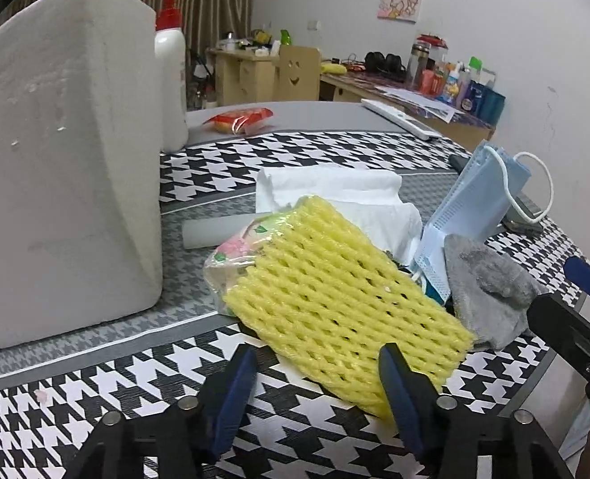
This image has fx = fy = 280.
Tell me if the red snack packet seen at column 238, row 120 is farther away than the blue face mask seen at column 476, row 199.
Yes
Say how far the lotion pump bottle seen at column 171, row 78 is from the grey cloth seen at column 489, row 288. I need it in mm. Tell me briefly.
About 327 millimeters apart.
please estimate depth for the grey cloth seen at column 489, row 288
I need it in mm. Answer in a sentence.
Its depth is about 136 millimeters.
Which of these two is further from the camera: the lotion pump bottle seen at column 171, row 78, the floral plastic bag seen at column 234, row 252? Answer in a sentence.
I'd go with the lotion pump bottle.
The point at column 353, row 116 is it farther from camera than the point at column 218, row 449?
Yes
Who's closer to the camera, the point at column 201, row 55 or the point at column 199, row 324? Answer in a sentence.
The point at column 199, row 324 is the nearer one.
